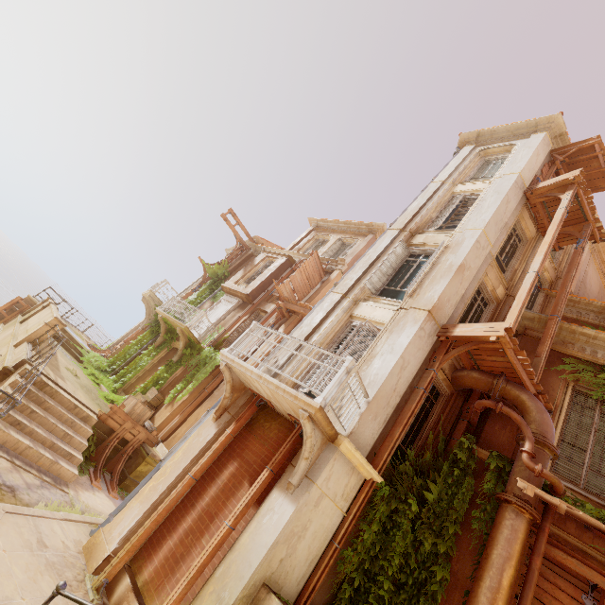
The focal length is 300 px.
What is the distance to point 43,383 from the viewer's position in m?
8.91

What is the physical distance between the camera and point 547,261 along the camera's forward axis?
1235cm

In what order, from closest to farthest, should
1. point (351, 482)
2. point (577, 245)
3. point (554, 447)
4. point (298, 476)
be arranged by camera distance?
point (298, 476), point (351, 482), point (554, 447), point (577, 245)

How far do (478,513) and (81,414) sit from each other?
11143 millimetres

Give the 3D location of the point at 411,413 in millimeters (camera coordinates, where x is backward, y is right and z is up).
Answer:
(-6691, 2415, -2457)

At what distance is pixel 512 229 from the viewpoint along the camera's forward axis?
1163cm

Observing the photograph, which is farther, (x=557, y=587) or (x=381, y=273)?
(x=381, y=273)

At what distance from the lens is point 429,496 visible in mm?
6223

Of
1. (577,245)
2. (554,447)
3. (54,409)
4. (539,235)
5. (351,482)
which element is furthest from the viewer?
(539,235)

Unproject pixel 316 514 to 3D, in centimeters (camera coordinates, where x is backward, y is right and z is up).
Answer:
(-528, 24, -370)

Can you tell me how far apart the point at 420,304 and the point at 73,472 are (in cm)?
1019

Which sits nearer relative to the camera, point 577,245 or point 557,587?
point 557,587

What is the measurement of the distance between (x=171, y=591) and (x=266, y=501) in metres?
2.18

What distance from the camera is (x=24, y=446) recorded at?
7324 millimetres

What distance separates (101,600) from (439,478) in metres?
6.68

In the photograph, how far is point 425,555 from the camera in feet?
18.7

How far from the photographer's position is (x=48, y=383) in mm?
9039

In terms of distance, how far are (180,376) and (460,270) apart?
43.9 ft

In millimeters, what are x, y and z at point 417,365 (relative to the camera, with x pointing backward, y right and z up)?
(-7191, 2730, -1494)

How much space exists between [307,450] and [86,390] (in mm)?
10728

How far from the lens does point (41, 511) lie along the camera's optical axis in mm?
5910

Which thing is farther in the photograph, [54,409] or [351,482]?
[54,409]

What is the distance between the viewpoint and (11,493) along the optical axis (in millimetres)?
6035
